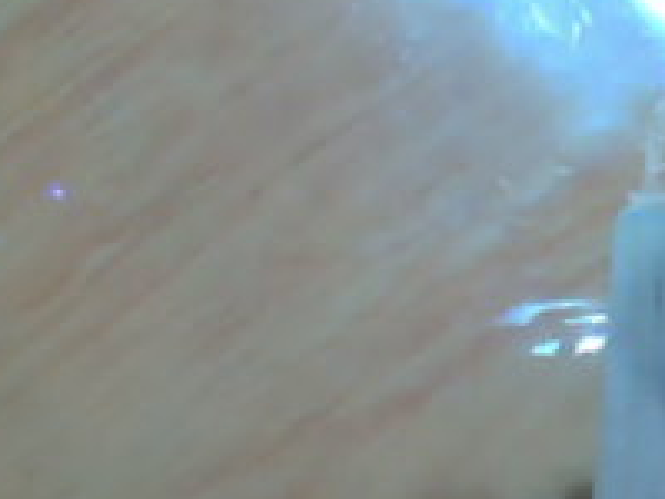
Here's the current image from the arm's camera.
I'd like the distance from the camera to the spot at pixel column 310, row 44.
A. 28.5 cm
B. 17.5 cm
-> A
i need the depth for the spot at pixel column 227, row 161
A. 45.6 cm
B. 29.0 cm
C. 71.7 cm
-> B
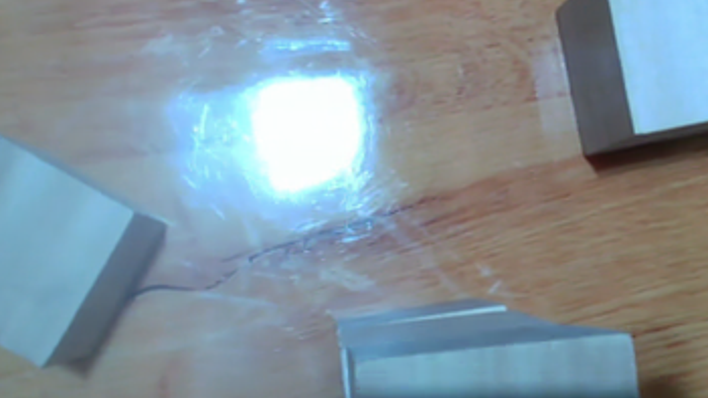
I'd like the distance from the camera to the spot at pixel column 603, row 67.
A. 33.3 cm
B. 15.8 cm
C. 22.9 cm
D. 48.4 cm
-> A
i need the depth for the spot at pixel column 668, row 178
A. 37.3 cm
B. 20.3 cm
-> A
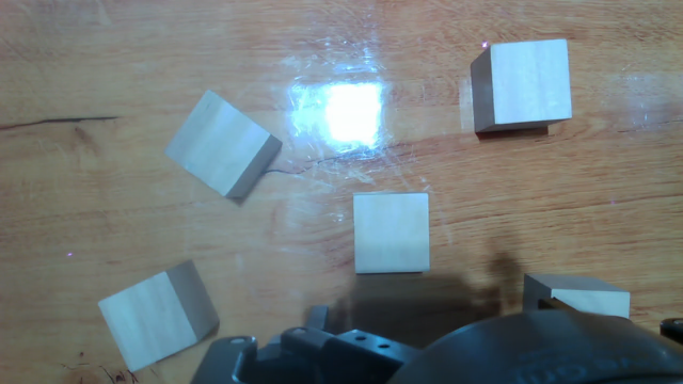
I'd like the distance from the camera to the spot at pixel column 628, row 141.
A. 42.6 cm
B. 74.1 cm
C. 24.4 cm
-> A
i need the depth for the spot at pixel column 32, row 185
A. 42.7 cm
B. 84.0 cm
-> A
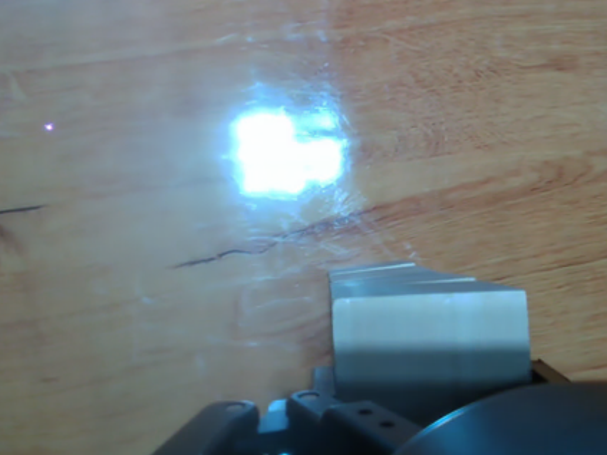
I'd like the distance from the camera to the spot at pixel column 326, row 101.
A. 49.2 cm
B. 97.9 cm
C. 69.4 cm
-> A
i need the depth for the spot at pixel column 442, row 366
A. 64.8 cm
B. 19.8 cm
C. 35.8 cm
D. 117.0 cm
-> B
